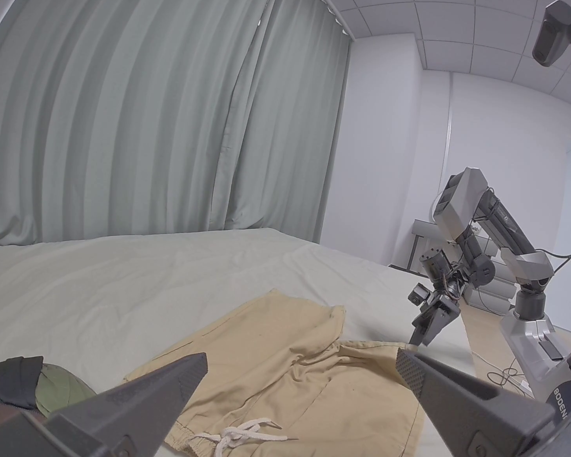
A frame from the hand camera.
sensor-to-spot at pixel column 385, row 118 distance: 1.9 meters
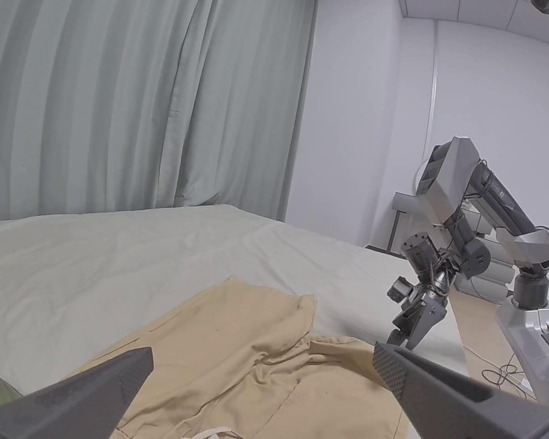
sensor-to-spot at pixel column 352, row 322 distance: 0.5 meters
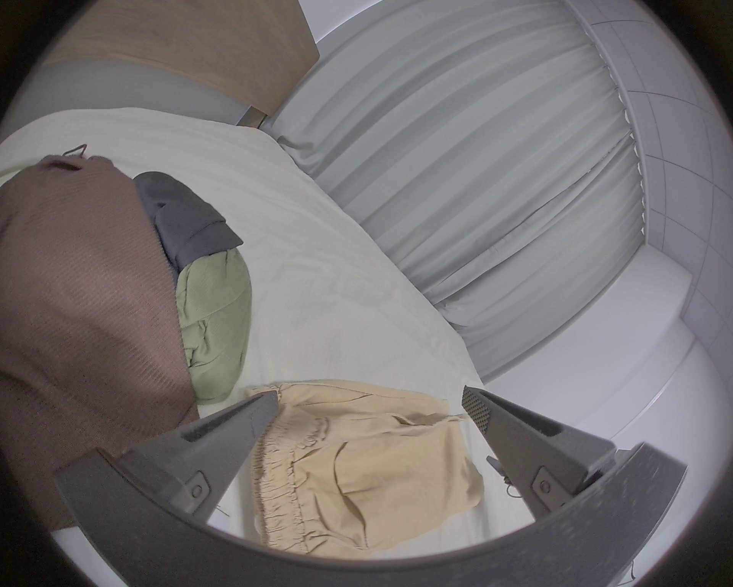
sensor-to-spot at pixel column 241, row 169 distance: 0.4 meters
